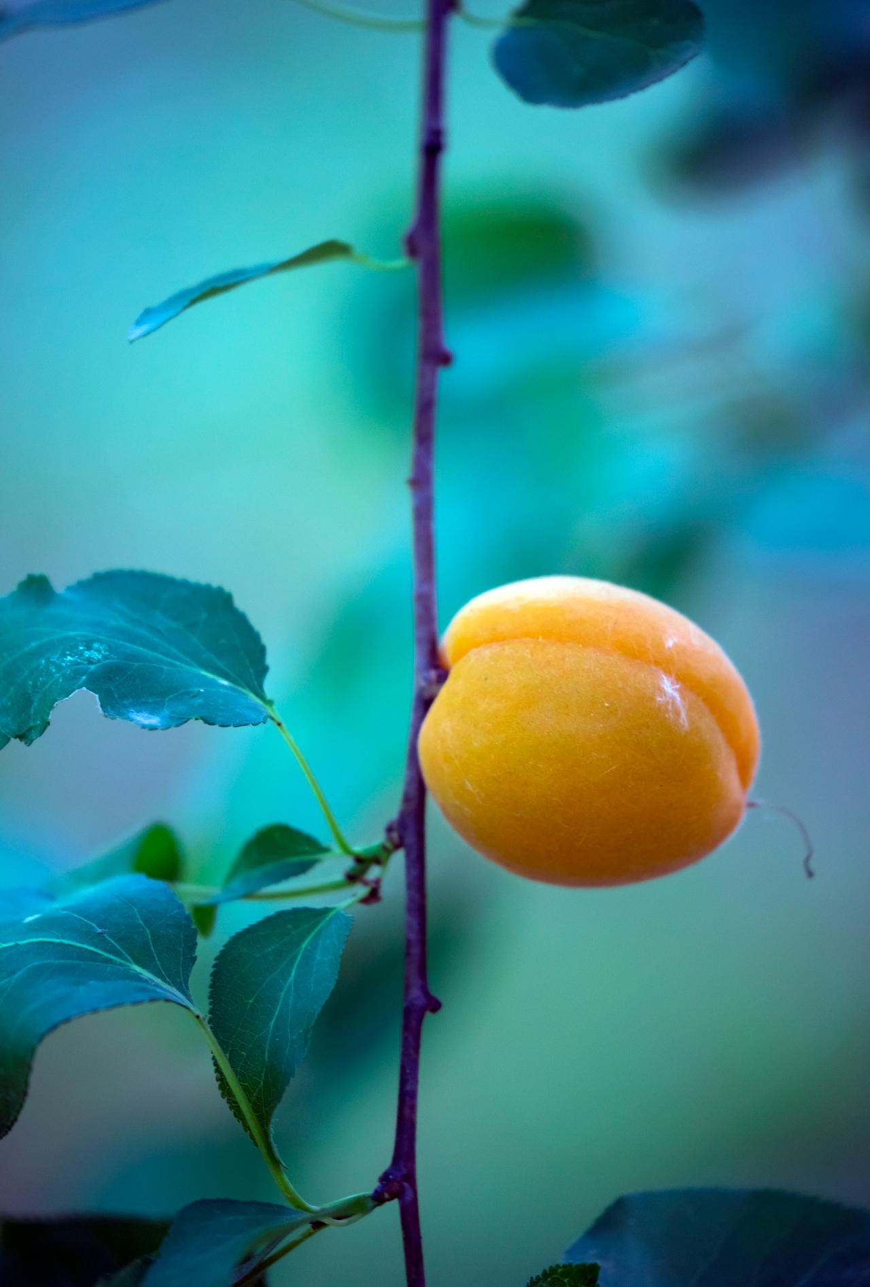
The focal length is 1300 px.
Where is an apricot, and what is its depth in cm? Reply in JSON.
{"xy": [588, 734], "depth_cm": 15.6}
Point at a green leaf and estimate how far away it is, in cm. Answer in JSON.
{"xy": [243, 277], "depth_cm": 17.5}
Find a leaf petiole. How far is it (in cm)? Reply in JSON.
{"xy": [262, 893], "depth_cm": 19.3}
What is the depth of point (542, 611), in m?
0.167
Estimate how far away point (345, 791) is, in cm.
25.7
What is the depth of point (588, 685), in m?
0.159
